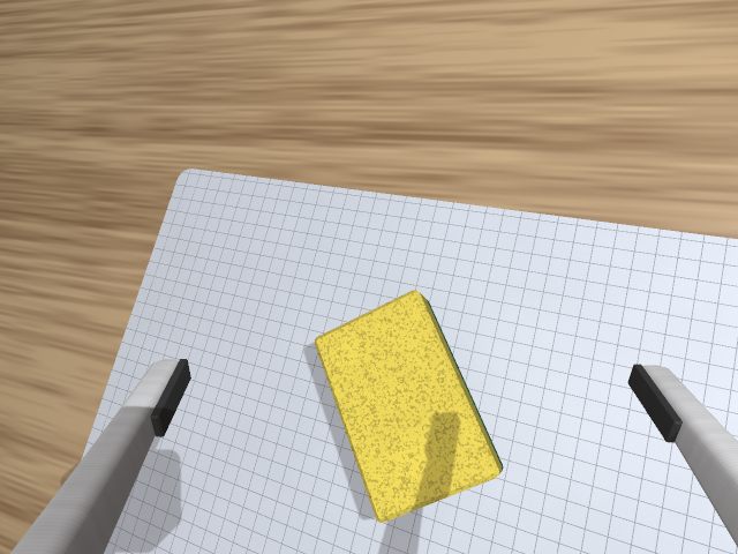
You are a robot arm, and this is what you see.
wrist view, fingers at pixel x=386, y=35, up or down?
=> Up.
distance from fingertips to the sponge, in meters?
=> 0.119m.
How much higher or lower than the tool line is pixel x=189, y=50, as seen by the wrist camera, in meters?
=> Up: 0.039m.
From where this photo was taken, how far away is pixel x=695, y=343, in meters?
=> 0.223m.
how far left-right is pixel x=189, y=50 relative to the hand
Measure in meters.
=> Left: 0.140m.
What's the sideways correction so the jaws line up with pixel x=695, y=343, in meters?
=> Right: 0.132m.
